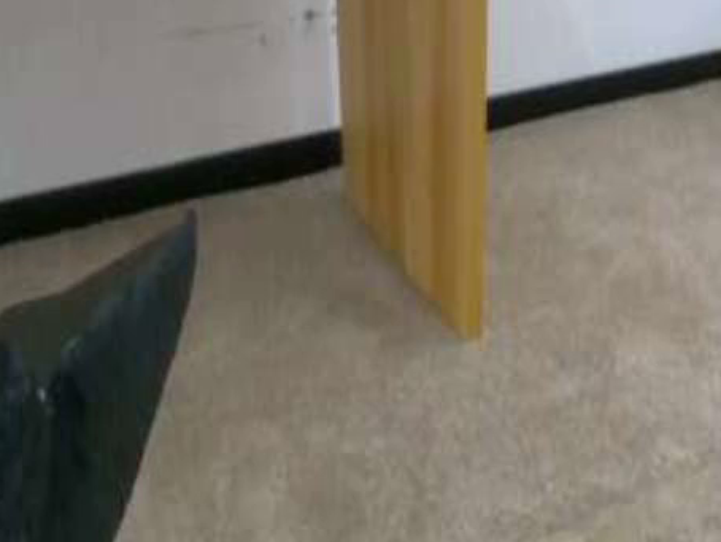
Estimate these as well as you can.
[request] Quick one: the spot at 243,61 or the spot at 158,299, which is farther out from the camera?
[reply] The spot at 243,61
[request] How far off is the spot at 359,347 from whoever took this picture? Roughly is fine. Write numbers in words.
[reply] Ninety-two centimetres
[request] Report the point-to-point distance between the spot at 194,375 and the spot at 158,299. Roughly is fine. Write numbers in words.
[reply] Seventy-eight centimetres
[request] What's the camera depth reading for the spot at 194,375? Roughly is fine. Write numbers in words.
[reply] Ninety centimetres
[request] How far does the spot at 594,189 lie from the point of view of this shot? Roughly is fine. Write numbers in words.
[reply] One hundred nineteen centimetres
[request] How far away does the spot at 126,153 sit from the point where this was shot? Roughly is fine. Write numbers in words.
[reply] One hundred nineteen centimetres
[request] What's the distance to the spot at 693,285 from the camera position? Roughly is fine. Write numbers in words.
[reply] Ninety-seven centimetres
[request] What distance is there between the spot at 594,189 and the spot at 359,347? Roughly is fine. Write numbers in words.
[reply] Forty-nine centimetres
